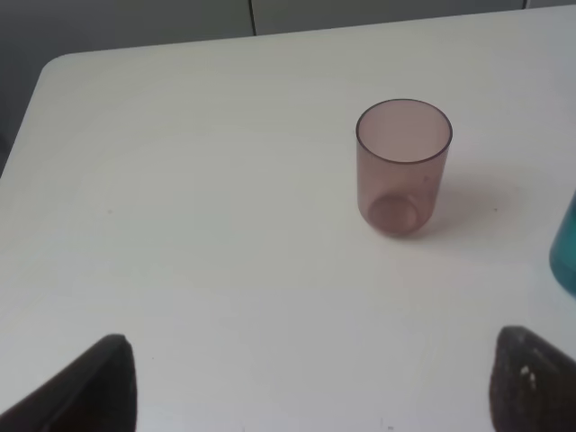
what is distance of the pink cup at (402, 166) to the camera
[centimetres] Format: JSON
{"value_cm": 39.5}
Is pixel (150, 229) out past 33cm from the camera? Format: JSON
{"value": true}
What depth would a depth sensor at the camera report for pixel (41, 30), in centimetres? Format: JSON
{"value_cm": 85.3}
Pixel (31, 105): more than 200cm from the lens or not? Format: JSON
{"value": false}
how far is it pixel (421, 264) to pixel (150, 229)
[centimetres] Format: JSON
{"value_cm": 23.8}
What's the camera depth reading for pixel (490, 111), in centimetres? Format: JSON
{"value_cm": 56.2}
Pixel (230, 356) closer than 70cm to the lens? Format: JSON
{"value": true}
